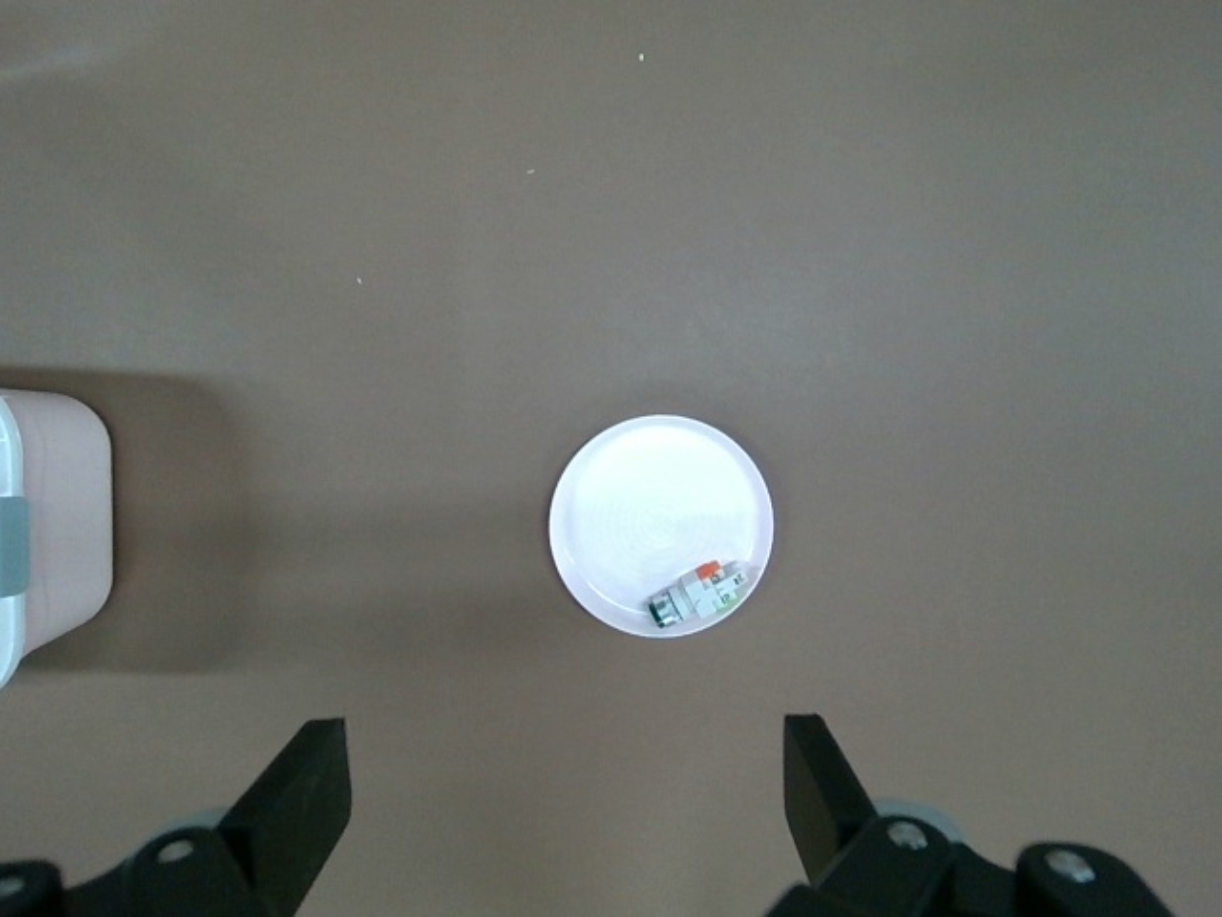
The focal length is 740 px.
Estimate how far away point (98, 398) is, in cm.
62.2
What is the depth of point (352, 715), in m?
0.640
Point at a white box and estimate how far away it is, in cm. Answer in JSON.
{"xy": [50, 537], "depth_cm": 52.9}
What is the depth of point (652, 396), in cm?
62.1
